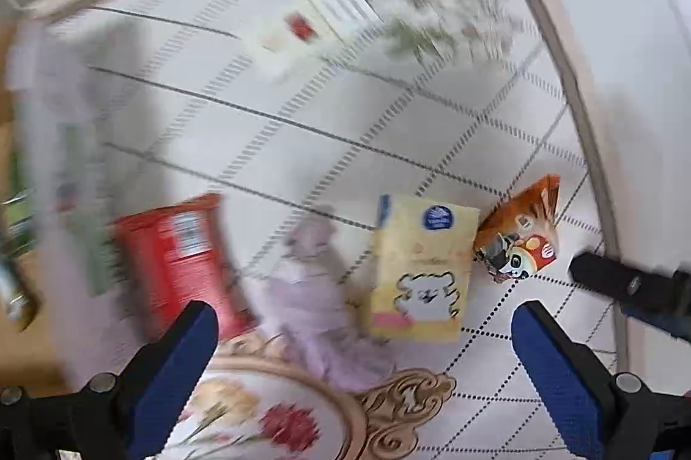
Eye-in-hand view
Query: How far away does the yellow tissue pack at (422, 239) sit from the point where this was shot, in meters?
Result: Its depth is about 0.245 m.
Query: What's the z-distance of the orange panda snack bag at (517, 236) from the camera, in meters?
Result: The camera is 0.254 m from the orange panda snack bag at (517, 236).
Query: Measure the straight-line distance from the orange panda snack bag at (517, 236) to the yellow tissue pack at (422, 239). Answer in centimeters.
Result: Straight line: 7.3 cm.
